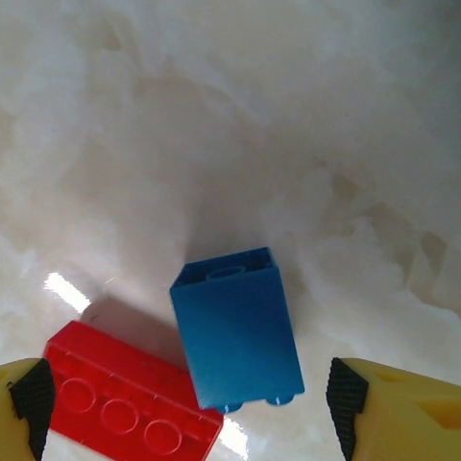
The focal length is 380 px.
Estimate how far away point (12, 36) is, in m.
0.134
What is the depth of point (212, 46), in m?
0.126
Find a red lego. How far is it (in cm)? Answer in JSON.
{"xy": [133, 404], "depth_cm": 12.5}
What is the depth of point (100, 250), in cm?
14.2
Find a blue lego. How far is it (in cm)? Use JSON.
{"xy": [237, 327], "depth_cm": 10.7}
